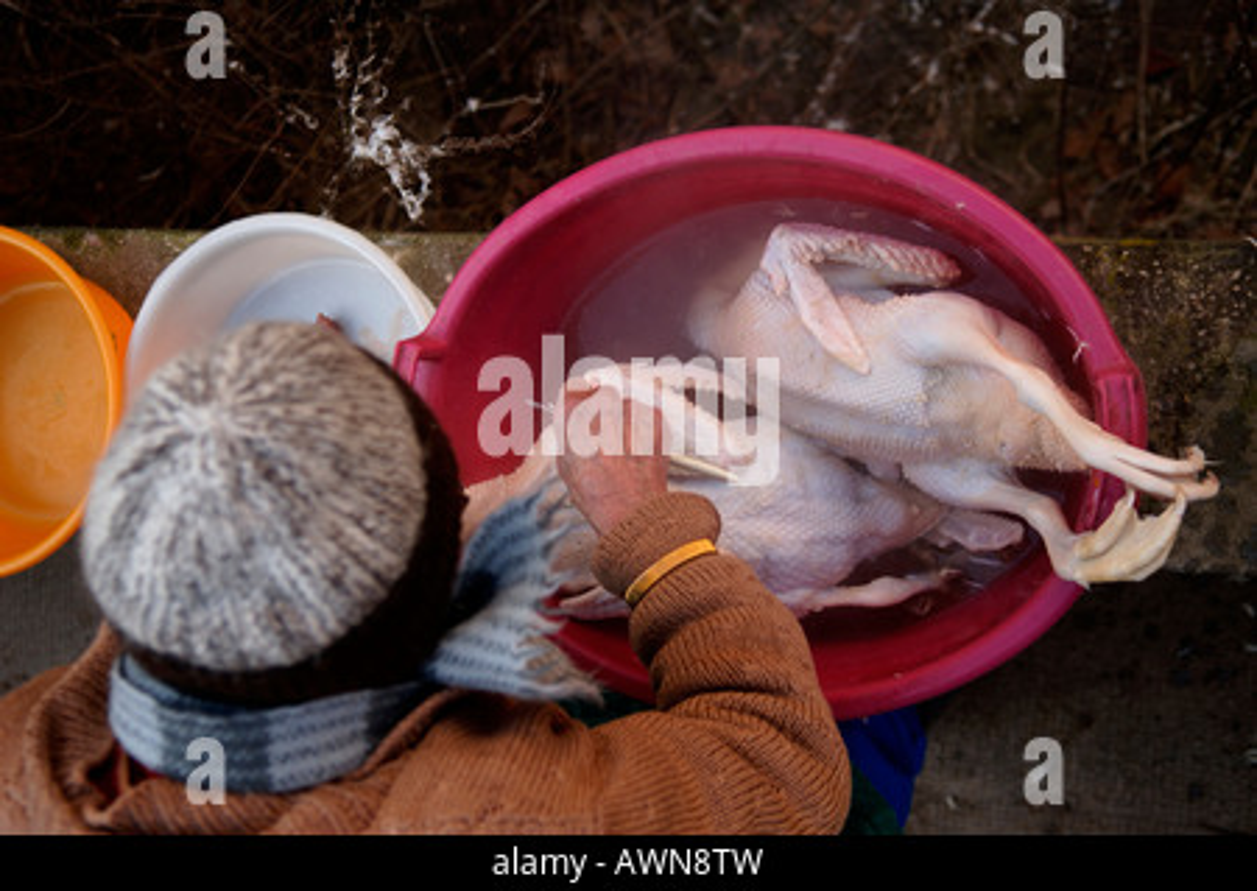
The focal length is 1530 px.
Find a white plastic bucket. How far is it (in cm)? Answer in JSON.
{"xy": [275, 289], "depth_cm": 158.6}
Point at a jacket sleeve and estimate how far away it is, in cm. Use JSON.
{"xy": [716, 696], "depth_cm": 108.2}
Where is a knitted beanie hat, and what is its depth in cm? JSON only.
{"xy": [275, 520], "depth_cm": 86.3}
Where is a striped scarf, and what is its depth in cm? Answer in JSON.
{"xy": [367, 716], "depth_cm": 97.6}
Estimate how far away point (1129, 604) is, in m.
1.679
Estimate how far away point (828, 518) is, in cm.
146.6
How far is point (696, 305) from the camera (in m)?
1.586
